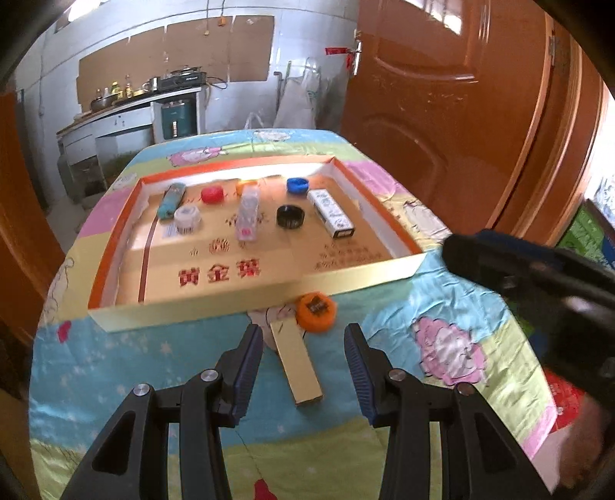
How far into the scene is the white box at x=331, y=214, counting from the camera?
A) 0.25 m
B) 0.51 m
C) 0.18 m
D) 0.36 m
A
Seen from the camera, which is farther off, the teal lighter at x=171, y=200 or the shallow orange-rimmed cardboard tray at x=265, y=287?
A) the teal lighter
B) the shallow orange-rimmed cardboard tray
A
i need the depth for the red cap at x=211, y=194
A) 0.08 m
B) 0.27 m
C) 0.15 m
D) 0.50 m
B
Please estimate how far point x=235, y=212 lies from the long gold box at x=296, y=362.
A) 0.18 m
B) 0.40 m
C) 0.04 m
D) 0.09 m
A
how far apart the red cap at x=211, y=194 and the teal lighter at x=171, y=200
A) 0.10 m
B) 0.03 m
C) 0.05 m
C
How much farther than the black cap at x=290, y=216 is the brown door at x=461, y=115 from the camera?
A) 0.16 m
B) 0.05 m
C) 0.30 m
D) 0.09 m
A
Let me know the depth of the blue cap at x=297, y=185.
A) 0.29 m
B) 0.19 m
A
